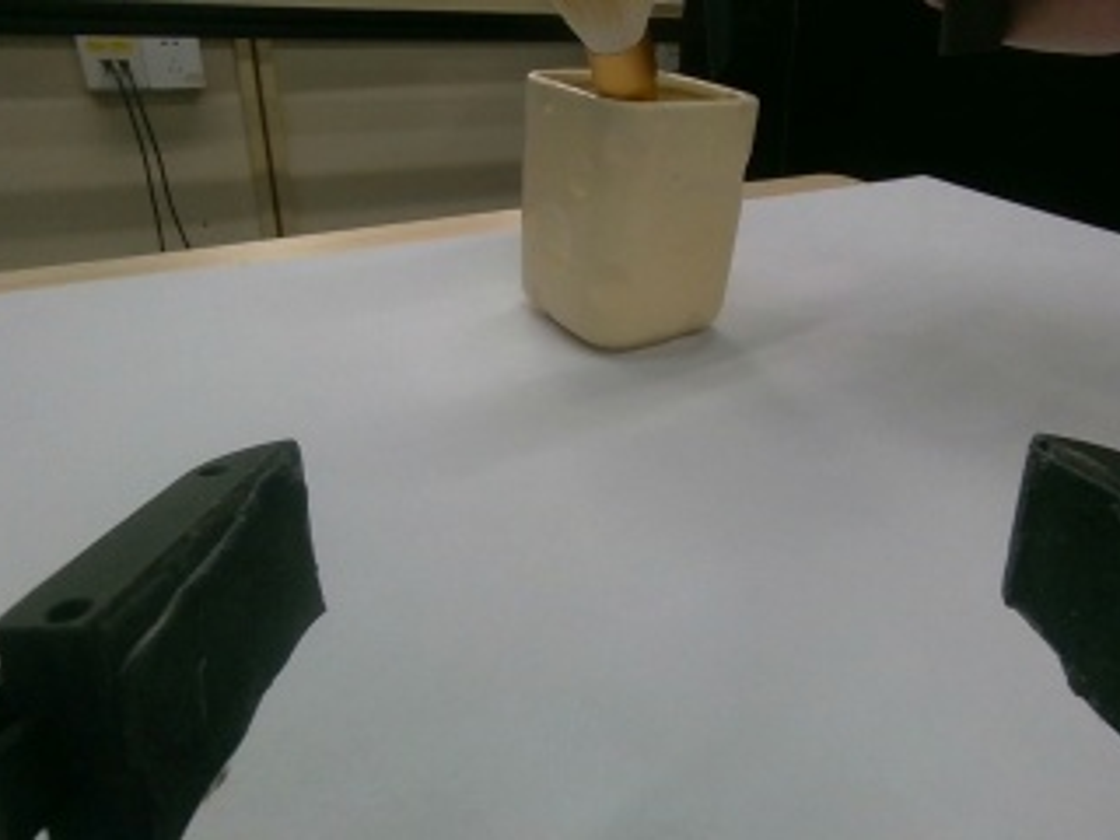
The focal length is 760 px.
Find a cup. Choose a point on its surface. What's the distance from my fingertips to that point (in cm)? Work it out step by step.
Where the fingertips would meet: at (650, 470), depth ~ 11.4 cm
Cup: at (635, 211), depth ~ 30.9 cm
Forward = object depth - fingertip depth = 30.9 - 11.4 = 19.5 cm
Right of the fingertips ~ 1.1 cm
Down from the fingertips ~ -9.2 cm
Total distance = sqrt(forward**2 + right**2 + down**2) = sqrt(19.5**2 + 1.1**2 + (-9.2)**2) = 21.6 cm
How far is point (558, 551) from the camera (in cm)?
23.4
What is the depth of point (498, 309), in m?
0.383
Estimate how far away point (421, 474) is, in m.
0.262
